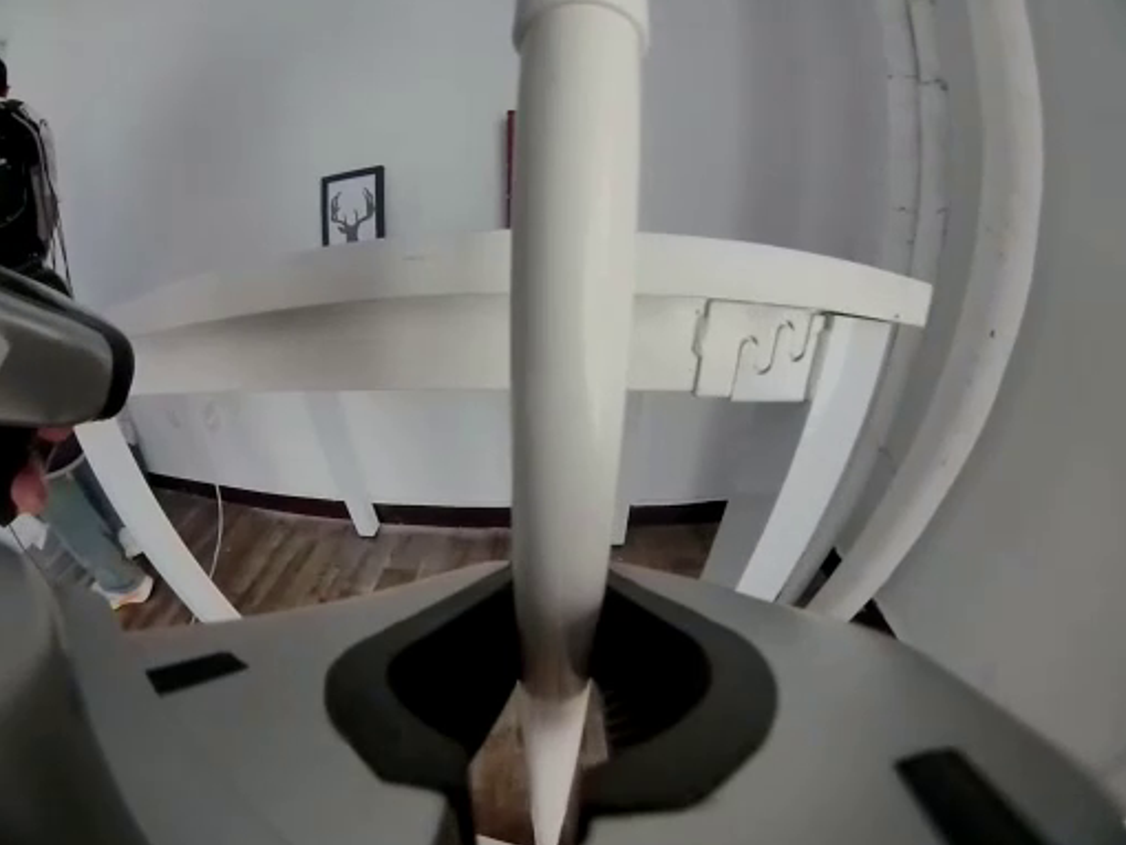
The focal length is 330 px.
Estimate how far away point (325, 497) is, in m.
0.887
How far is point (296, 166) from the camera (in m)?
0.529
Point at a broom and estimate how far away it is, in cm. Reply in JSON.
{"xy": [570, 245], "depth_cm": 5.2}
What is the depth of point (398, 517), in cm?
90.3
